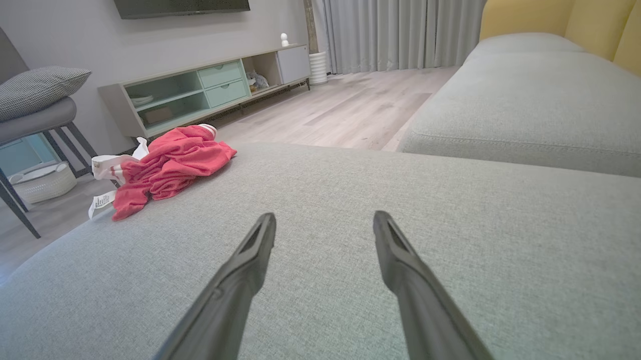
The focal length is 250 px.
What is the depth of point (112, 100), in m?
1.613
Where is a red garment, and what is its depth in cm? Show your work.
Pixel: (186, 156)
Opposite edges: (116, 195), (213, 139)
Apparent size = √((213 - 116)² + (195 - 139)²) = 112 px
Actual size ≈ 17.0 cm
Distance from the camera = focal length × actual size / apparent size = 250 × 17.0 / 112 = 37.9 cm
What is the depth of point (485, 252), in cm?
18.7
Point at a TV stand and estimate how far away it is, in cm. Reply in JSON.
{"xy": [199, 90], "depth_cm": 193.2}
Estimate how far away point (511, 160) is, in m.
0.448
